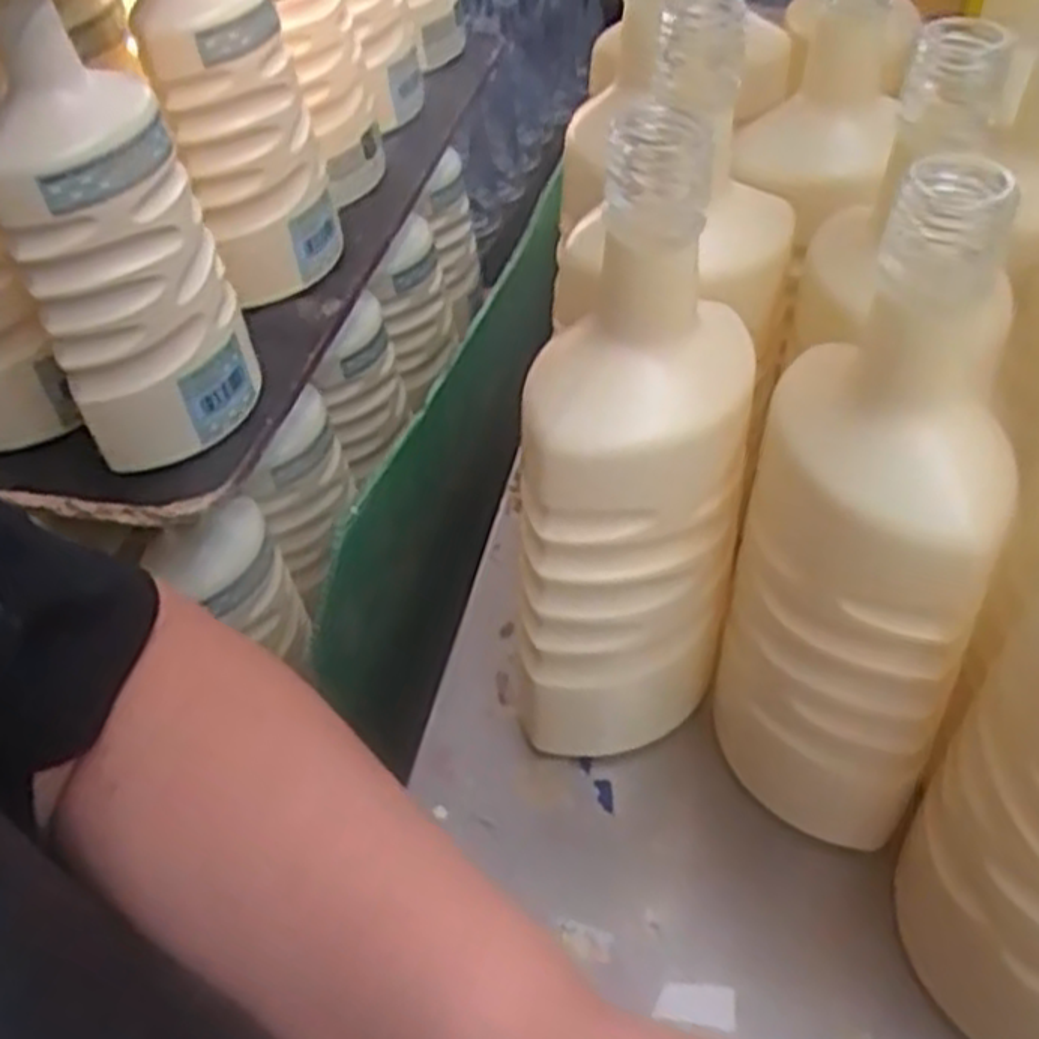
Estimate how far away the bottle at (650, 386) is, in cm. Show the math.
Edge pixels: (667, 106), (593, 757)
Physical size ≈ 23.3 cm
Apparent size = √((667 − 593)² + (757 − 106)²) = 655 px
Focal length ≈ 1080 px
Distance from the camera = focal length × physical size / apparent size = 1080 × 23.3 / 655 = 38.4 cm
